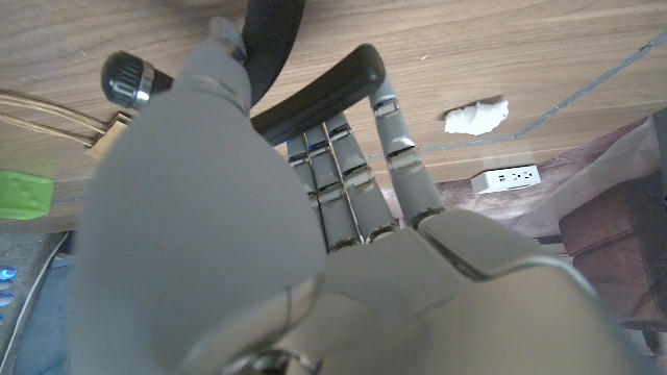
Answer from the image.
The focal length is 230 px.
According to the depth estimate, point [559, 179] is 25.2 inches from the camera.
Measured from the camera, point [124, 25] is 6.4 inches away.
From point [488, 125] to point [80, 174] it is 23.9 inches.
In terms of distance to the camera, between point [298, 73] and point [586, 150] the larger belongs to point [586, 150].
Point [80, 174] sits 14.4 inches from the camera.
